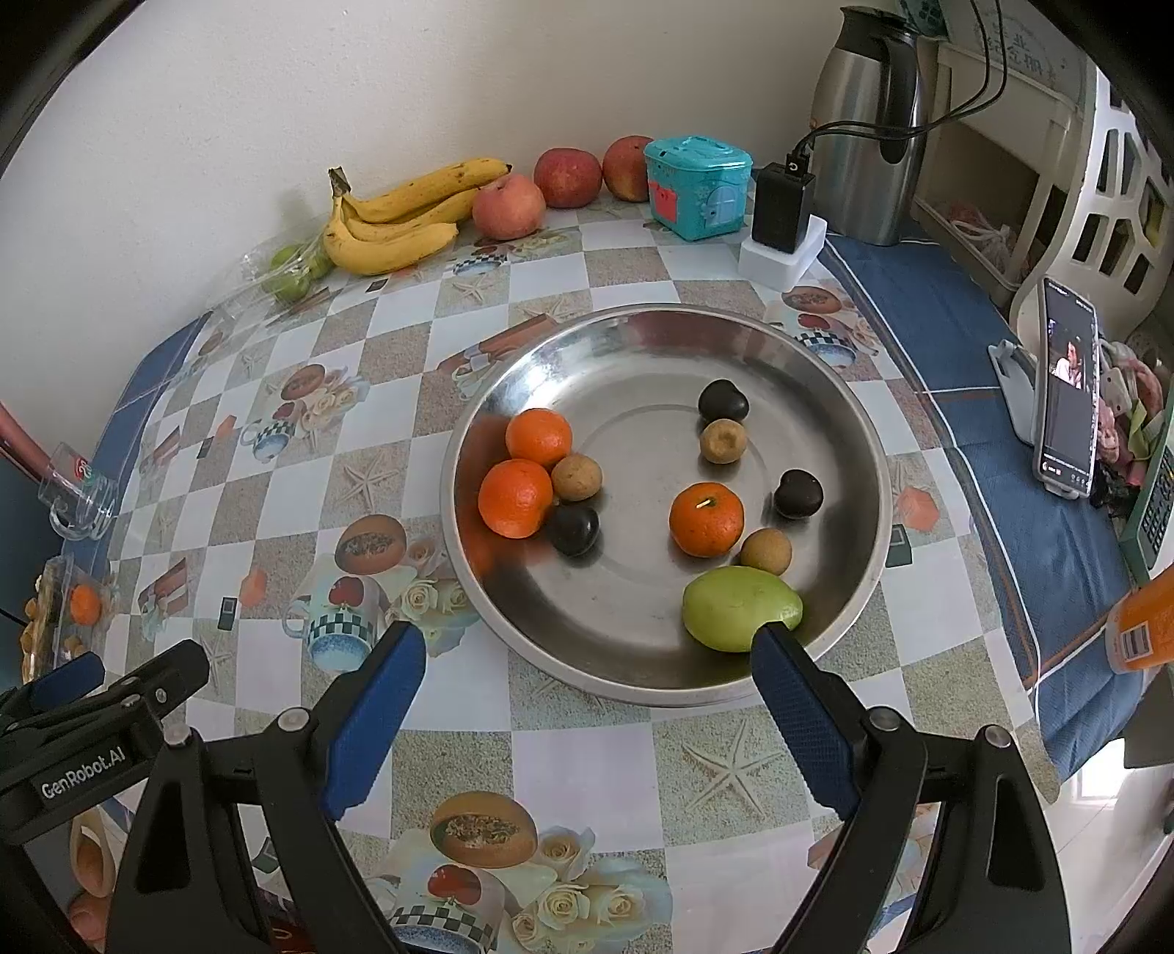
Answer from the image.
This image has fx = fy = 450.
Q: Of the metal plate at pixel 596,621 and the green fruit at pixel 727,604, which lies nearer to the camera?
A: green fruit
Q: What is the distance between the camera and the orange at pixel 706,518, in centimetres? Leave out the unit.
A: 20.3
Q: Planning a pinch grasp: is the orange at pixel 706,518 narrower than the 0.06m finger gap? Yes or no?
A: yes
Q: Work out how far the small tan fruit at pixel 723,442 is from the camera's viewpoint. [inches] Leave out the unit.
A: 9.2
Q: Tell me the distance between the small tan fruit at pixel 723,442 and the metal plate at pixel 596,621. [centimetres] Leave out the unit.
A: 11.5
